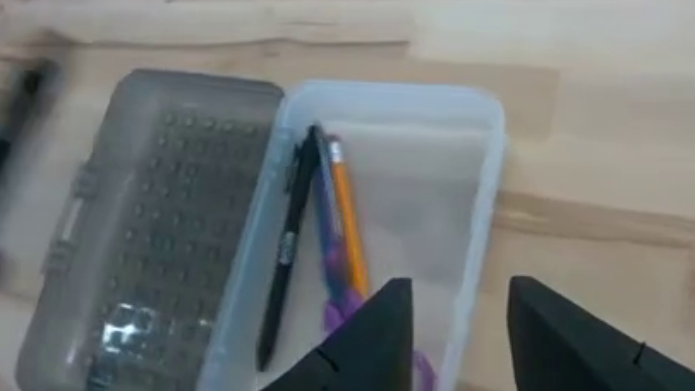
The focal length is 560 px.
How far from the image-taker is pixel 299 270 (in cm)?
34.1

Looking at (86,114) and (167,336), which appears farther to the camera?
(86,114)

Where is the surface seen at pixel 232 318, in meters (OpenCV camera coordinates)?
(-0.070, 0.076, 0.355)

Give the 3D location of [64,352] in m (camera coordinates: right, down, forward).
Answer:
(-0.197, 0.111, 0.416)

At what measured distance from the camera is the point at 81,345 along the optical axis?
0.410m

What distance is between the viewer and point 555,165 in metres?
0.285

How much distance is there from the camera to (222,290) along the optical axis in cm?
36.4

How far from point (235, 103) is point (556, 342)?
35.8cm

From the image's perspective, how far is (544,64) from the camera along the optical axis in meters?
0.305

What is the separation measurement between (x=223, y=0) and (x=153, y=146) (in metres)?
0.125

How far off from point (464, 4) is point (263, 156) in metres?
0.161

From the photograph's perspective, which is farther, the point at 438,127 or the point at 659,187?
the point at 438,127

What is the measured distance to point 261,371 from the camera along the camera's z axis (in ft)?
1.090

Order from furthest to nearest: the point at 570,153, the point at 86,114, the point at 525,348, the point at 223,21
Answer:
the point at 86,114 → the point at 223,21 → the point at 570,153 → the point at 525,348

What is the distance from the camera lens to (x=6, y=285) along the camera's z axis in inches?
18.47

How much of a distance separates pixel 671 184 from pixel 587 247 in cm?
5.1

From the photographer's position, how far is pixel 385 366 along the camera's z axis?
0.225ft

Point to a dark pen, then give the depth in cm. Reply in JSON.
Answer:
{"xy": [287, 251], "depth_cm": 33.9}
